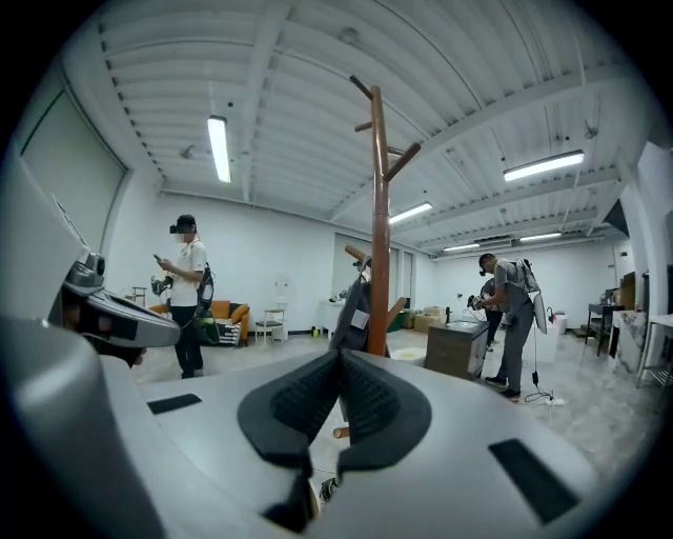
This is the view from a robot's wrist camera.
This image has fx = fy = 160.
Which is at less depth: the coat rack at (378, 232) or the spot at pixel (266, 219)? coat rack at (378, 232)
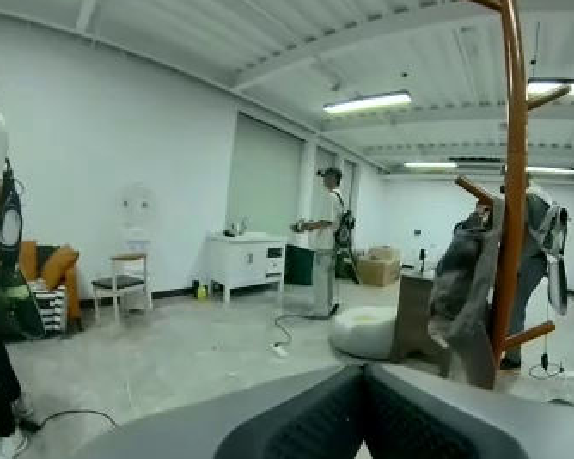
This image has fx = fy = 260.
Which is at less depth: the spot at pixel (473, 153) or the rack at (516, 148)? rack at (516, 148)
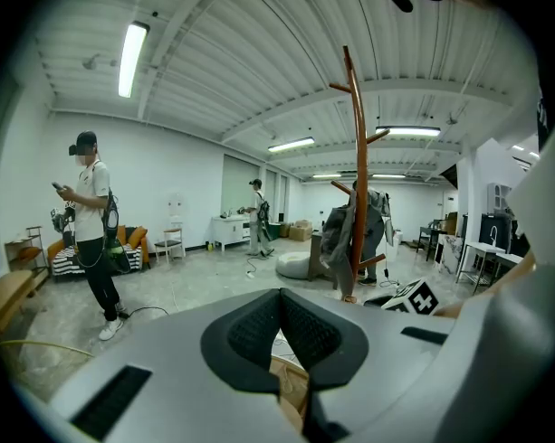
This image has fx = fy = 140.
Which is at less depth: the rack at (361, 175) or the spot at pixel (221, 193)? rack at (361, 175)
